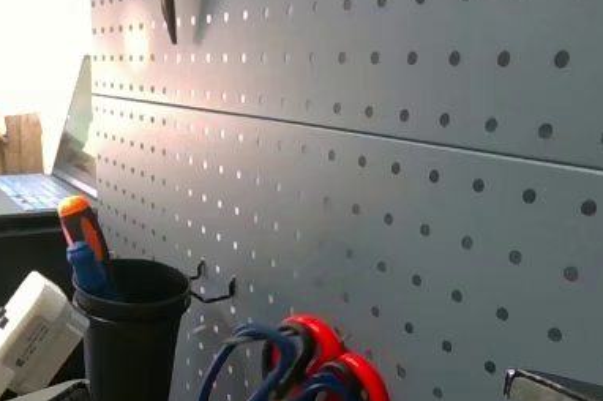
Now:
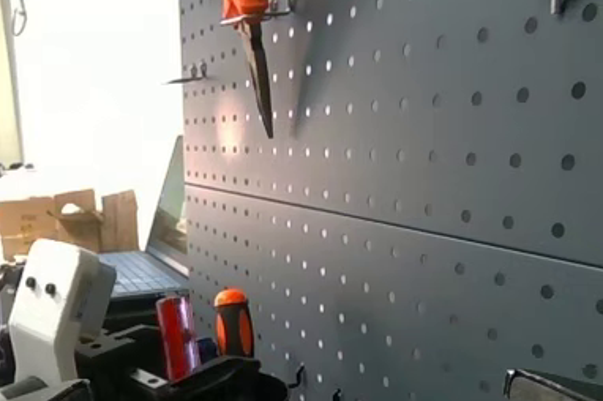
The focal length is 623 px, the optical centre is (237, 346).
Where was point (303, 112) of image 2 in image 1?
[204, 19]
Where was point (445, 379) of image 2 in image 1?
[322, 253]
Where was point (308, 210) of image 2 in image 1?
[212, 114]
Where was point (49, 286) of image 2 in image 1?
moved
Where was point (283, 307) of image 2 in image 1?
[188, 208]
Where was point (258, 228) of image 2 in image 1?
[164, 134]
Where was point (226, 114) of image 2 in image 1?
[133, 22]
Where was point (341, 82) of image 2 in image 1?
out of view
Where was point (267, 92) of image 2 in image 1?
out of view
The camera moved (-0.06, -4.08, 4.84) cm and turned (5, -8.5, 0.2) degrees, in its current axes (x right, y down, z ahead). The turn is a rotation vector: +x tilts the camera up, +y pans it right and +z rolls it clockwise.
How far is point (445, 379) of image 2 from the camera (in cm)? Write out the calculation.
Match in image 1: (322, 253)
Lens distortion: small
With the camera's turn undone = (322, 253) rotated by (-5, 8.5, -0.2) degrees = (417, 306)
Disparity in y = 306 - 379 = -73 px
Pixels from centre = 306 - 346 = -40 px
Depth = (focal length * move down - pixels from centre * move ahead) / disparity = (623 * (-4.08) - (-40) * 4.84) / (-73) = (-2541.84 - (-193.6)) / (-73) = -2348.24 / (-73) = 32.2 cm
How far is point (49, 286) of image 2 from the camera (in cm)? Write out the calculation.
Match in image 1: it moved, so can't triangulate
Depth by eye ≈ 30.9 cm
